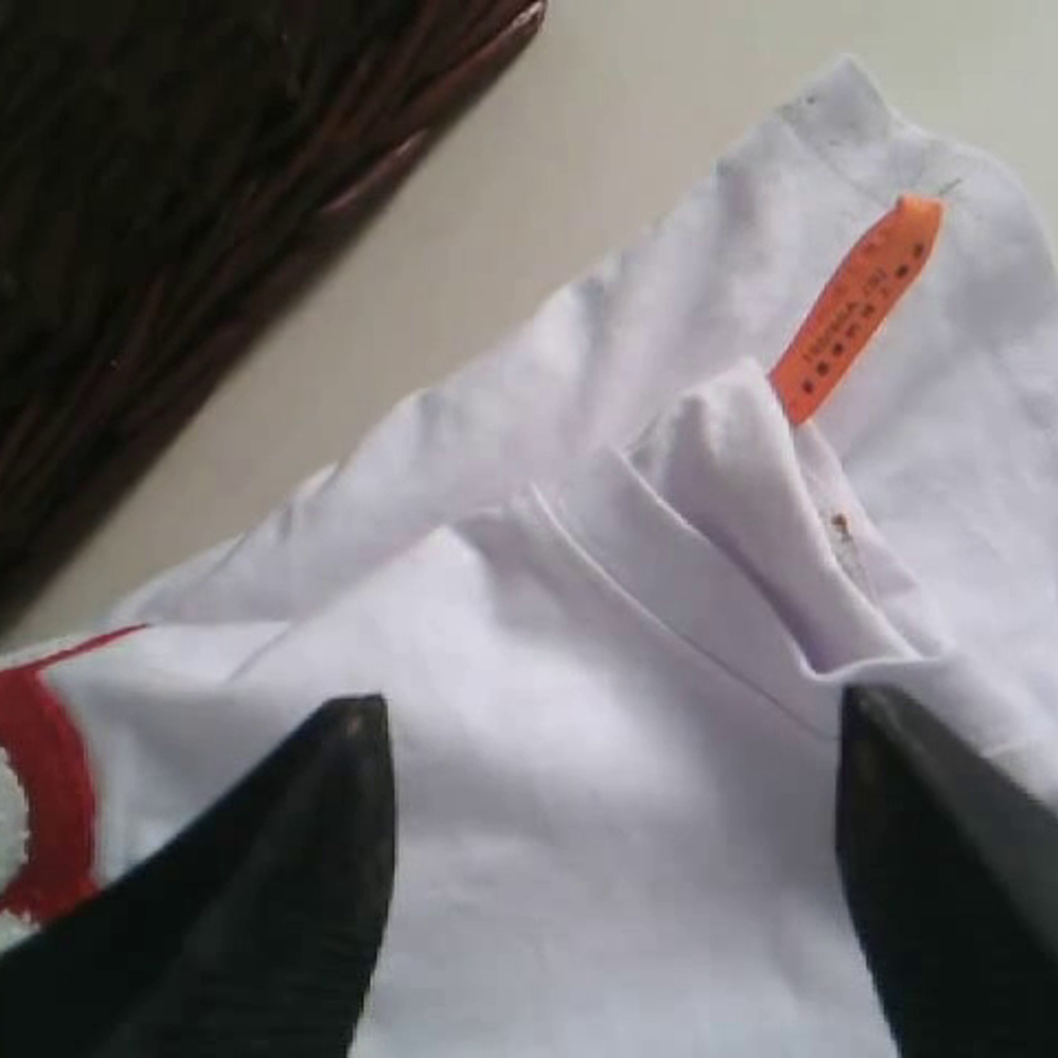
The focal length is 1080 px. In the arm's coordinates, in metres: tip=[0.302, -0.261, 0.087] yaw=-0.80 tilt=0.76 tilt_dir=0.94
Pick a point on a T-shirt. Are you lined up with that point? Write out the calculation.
T-shirt: at (560, 748)
Spot straight below the gripper: (679, 829)
Offset right in the picture ~ -0.021 m
Offset up in the picture ~ 0.014 m
Picture right, in the arm's axes = (cos(yaw), sin(yaw)) = (cos(-0.80), sin(-0.80)) = (0.697, -0.717)
Picture up, in the arm's axes = (-sin(yaw), cos(yaw)) = (0.717, 0.697)
Move = offset right * picture right + offset up * picture up = -0.021 * (0.697, -0.717) + 0.014 * (0.717, 0.697) = (-0.005, 0.025) m
Goal = tip + move = (0.302, -0.261) + (-0.005, 0.025) = (0.297, -0.236) m
Length of the move = sqrt((-0.005)**2 + 0.025**2) = 0.025 m
Lined up (within 0.02 m)? 0.025 >= 0.02, so no
